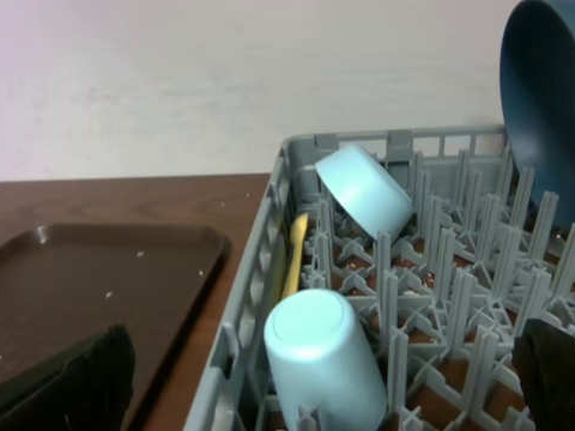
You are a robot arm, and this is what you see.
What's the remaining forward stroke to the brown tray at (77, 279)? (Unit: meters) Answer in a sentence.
The forward offset of the brown tray at (77, 279) from the gripper's fingertips along the approach axis is 0.300 meters.
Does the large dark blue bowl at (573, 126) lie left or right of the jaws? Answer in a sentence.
With the gripper as reference, the large dark blue bowl at (573, 126) sits to the right.
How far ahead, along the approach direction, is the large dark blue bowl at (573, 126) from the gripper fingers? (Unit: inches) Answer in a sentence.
Moving straight along its axis, the tool tip reaches the level of the large dark blue bowl at (573, 126) after 12.0 inches.
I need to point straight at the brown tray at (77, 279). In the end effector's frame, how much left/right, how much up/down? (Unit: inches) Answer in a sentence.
Aligning the claw with the brown tray at (77, 279) in the gripper's own frame takes 11.0 inches left and 7.2 inches down.
